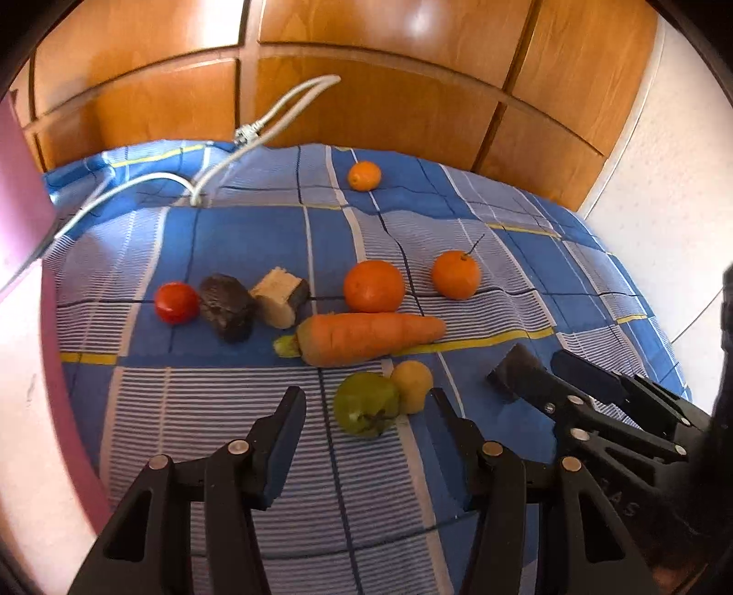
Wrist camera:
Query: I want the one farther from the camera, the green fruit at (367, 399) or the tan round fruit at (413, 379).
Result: the tan round fruit
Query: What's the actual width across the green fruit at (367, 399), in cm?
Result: 3.0cm
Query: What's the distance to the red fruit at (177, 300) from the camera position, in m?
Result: 0.141m
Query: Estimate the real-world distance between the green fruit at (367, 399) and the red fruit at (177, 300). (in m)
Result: 0.123m
